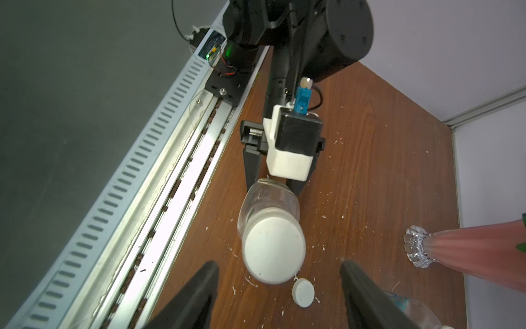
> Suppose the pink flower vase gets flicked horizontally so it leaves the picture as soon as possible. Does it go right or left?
right
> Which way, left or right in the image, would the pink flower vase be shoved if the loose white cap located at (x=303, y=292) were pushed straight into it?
right
